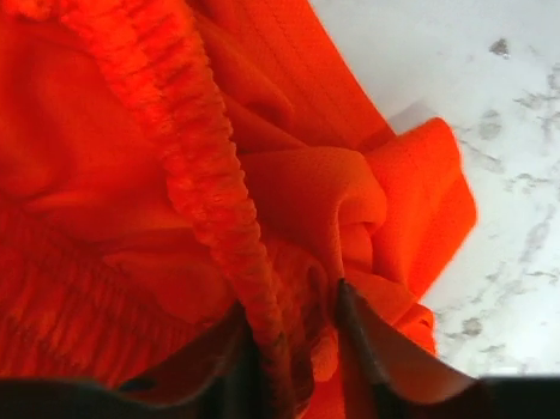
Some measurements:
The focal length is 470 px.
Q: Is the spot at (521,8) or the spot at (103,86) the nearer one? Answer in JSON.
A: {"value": "spot at (103,86)"}
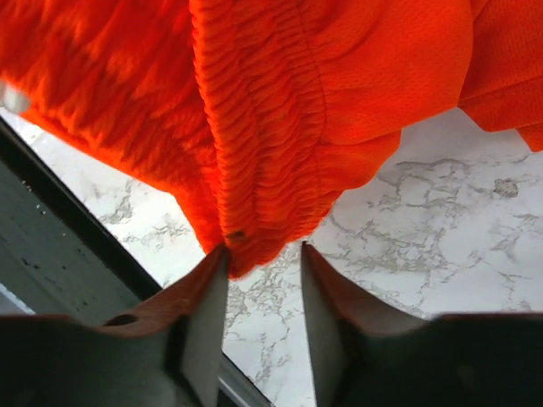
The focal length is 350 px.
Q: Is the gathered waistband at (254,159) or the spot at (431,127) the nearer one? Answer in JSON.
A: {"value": "gathered waistband at (254,159)"}
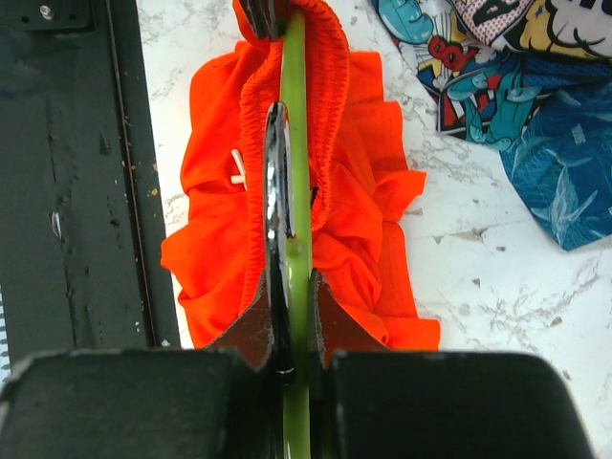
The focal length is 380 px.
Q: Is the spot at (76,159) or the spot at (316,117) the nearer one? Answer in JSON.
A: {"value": "spot at (316,117)"}
